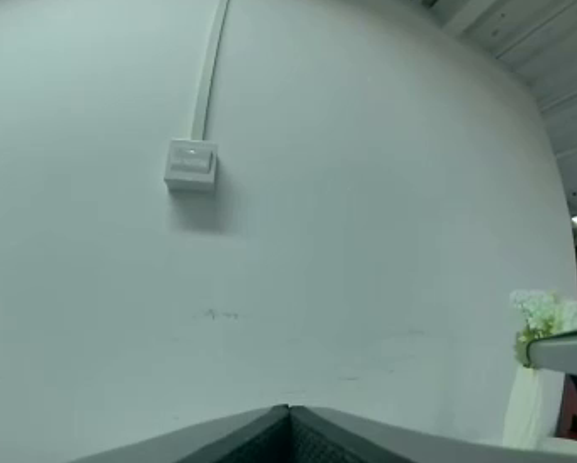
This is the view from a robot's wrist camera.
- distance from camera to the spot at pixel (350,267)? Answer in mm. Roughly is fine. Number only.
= 534
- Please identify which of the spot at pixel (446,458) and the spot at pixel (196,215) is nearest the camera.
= spot at pixel (446,458)
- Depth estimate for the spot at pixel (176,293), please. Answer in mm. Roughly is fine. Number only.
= 424
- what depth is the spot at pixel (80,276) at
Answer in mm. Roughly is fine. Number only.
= 383
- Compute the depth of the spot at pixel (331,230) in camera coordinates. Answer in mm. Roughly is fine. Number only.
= 544
